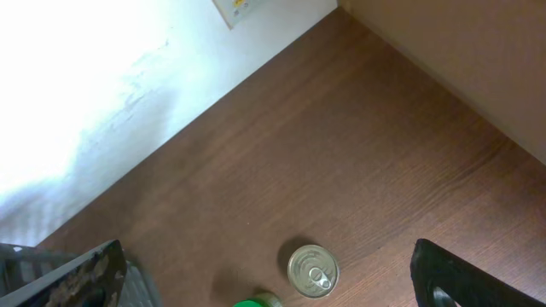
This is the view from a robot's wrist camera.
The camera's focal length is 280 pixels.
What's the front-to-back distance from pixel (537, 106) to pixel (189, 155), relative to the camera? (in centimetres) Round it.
22 centimeters
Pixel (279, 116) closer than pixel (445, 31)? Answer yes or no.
no
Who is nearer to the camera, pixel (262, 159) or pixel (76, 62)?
pixel (76, 62)
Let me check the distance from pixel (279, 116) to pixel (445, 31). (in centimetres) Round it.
30 centimeters
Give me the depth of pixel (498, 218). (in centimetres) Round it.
39 centimeters
